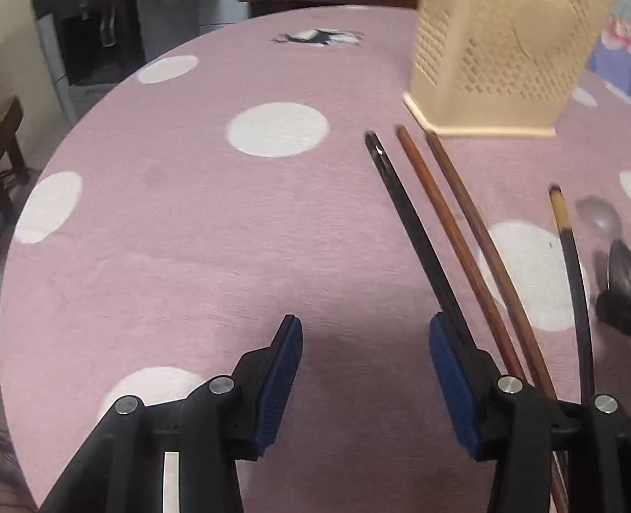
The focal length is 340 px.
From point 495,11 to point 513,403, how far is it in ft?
0.66

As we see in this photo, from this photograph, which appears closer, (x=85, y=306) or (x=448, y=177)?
(x=85, y=306)

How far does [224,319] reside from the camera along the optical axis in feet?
0.47

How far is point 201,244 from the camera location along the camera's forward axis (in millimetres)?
166

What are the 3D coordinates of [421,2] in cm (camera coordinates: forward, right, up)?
(17.8, 6.8, 17.7)

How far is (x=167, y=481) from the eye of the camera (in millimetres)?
102

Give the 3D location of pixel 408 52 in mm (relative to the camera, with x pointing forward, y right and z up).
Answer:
(314, 97, 226)

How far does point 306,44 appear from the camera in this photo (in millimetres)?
324

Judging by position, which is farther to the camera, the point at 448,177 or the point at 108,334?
the point at 448,177

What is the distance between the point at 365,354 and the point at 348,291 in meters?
0.03

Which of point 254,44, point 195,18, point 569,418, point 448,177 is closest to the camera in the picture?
point 569,418

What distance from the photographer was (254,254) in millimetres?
162

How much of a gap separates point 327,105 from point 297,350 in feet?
0.64

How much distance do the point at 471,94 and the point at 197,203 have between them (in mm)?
189

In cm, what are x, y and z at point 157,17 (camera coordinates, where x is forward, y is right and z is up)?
(59.1, -40.6, 55.1)

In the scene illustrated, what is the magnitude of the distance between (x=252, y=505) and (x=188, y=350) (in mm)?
68

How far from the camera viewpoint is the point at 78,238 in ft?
0.56

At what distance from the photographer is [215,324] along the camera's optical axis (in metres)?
0.14

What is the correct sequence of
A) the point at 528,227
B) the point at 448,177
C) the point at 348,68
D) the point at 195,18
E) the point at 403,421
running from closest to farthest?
the point at 403,421 < the point at 528,227 < the point at 448,177 < the point at 348,68 < the point at 195,18

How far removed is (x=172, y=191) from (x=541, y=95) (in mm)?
269

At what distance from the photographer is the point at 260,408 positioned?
77mm

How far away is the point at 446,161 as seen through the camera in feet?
0.64
